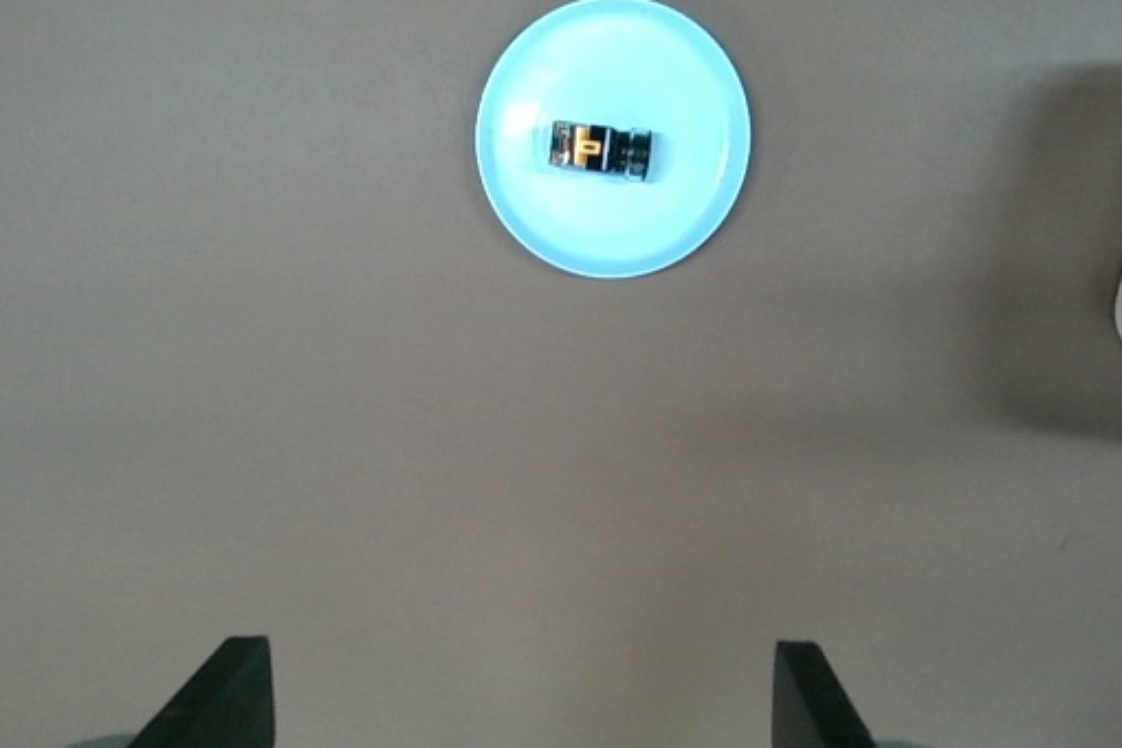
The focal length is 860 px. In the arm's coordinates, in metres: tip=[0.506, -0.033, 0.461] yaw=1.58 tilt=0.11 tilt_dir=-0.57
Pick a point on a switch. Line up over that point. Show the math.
Switch: at (603, 152)
Spot straight below the gripper: (600, 338)
Offset right in the image ≈ 0.005 m
Offset up in the image ≈ 0.129 m
Image right, in the arm's axes = (cos(yaw), sin(yaw)) = (cos(1.58), sin(1.58)) = (-0.009, 1.000)
Image up, in the arm's axes = (-sin(yaw), cos(yaw)) = (-1.000, -0.009)
Move = offset right · image right + offset up · image up = 0.005 · (-0.009, 1.000) + 0.129 · (-1.000, -0.009) = (-0.129, 0.004) m
Goal = tip + move = (0.506, -0.033) + (-0.129, 0.004) = (0.377, -0.029) m
Distance to move = √((-0.129)² + 0.004²) = 0.129 m
Already lined up (within 0.02 m)? 0.129 ≥ 0.02, so no
